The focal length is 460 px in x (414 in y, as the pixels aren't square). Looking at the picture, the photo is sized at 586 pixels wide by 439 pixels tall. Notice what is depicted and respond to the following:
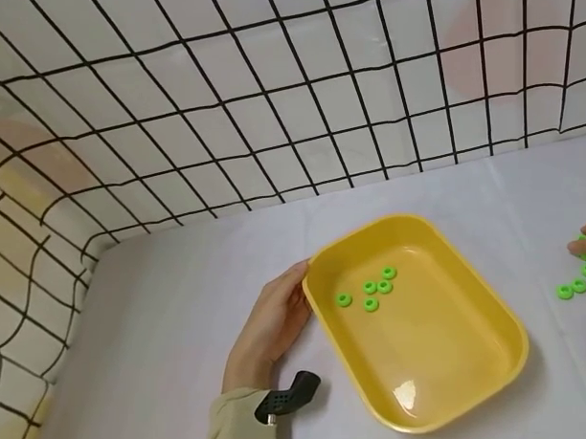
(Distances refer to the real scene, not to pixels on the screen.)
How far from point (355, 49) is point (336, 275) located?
29.0 cm

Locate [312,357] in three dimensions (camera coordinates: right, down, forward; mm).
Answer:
(24, 167, 522)

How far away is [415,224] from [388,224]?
0.102ft

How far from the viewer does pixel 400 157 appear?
622 millimetres

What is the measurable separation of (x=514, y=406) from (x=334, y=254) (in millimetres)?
254

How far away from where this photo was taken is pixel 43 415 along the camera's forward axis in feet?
1.924

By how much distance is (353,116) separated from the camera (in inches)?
22.66

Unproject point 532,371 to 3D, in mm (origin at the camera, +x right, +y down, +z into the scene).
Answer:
(235, 169, 426)

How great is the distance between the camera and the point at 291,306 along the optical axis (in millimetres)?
541

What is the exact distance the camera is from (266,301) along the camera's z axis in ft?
1.670

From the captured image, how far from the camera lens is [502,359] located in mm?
426

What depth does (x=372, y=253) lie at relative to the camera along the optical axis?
0.536 metres

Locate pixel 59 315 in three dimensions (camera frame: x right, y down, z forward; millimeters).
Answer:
(-272, 127, 645)

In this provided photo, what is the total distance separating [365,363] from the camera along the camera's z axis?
1.588 feet

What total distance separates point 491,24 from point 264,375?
1.589 feet

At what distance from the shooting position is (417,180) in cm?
63.6

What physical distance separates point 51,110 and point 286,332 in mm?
378

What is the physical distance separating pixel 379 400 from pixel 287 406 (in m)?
0.089
